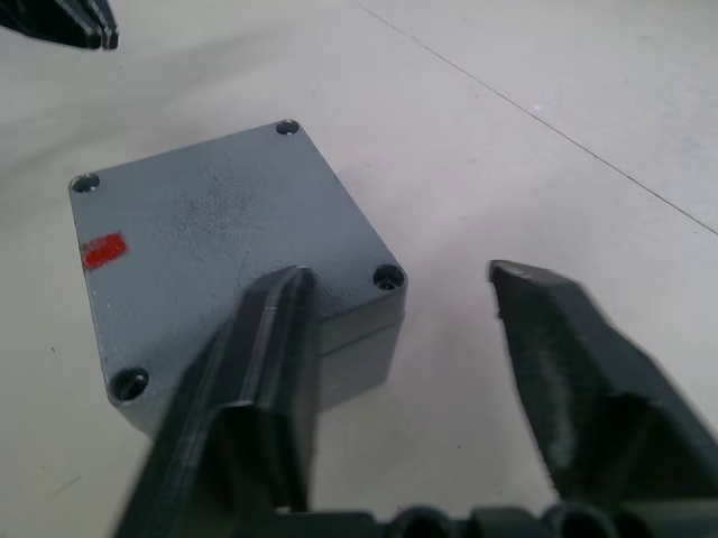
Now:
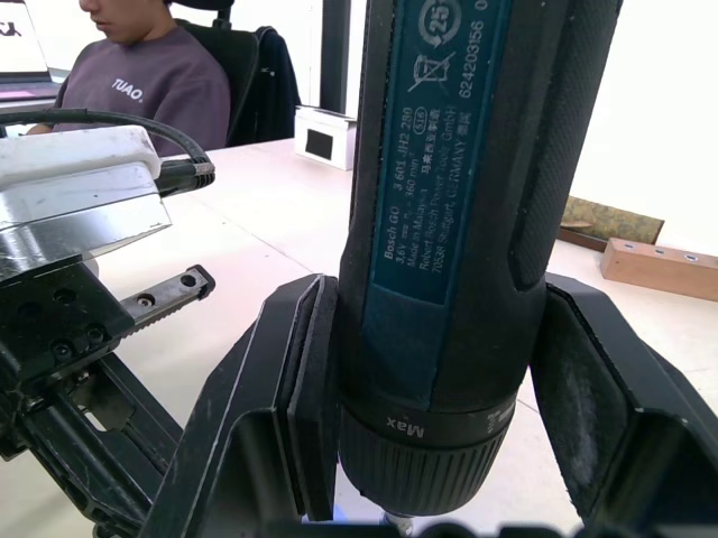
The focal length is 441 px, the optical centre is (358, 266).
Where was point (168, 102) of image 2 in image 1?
out of view
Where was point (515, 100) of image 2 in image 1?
out of view
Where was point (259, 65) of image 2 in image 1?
out of view
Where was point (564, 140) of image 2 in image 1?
out of view
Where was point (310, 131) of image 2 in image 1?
out of view
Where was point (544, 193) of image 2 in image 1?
out of view
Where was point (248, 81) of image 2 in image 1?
out of view
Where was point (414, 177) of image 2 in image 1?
out of view
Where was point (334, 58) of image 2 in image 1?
out of view
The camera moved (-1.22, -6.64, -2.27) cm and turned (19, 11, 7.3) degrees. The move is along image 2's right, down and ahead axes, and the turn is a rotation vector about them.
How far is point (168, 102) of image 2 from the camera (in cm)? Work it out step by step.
In image 1: out of view, so can't triangulate
Depth by eye ≈ 82.7 cm
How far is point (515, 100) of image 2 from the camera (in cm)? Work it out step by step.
In image 1: out of view, so can't triangulate
Depth by eye ≈ 5.7 cm
